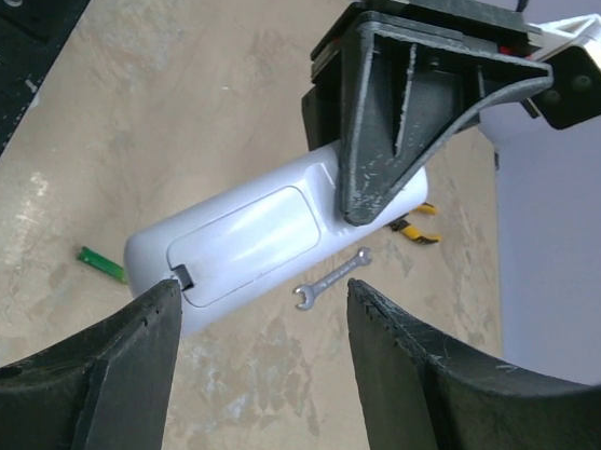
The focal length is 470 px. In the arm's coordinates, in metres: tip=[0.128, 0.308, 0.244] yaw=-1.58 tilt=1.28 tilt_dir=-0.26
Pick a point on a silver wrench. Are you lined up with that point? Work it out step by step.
Silver wrench: at (308, 290)
Going straight down, the gripper lands at: (201, 305)
Gap right in the image ≈ 0.235 m
Gap up in the image ≈ 0.064 m
Image right, in the arm's axes = (cos(yaw), sin(yaw)) = (cos(-1.58), sin(-1.58)) = (-0.009, -1.000)
Image up, in the arm's axes = (-sin(yaw), cos(yaw)) = (1.000, -0.009)
Move = gap right × image right + gap up × image up = 0.235 × (-0.009, -1.000) + 0.064 × (1.000, -0.009) = (0.062, -0.236) m
Target = tip + move = (0.128, 0.308) + (0.062, -0.236) = (0.190, 0.072) m
Distance to move = √(0.062² + (-0.236)²) = 0.244 m
Lined up (within 0.02 m)? 0.244 ≥ 0.02, so no
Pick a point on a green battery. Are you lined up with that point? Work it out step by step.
Green battery: at (89, 256)
Going straight down, the gripper lands at: (201, 305)
Gap right in the image ≈ 0.015 m (as if seen from straight overhead; perspective puts the point's pixel left of the landing spot)
Gap up in the image ≈ 0.059 m
Image right, in the arm's axes = (cos(yaw), sin(yaw)) = (cos(-1.58), sin(-1.58)) = (-0.009, -1.000)
Image up, in the arm's axes = (-sin(yaw), cos(yaw)) = (1.000, -0.009)
Move = gap right × image right + gap up × image up = 0.015 × (-0.009, -1.000) + 0.059 × (1.000, -0.009) = (0.059, -0.016) m
Target = tip + move = (0.128, 0.308) + (0.059, -0.016) = (0.187, 0.292) m
Distance to move = √(0.059² + (-0.016)²) = 0.061 m
Lined up (within 0.02 m)? 0.061 ≥ 0.02, so no
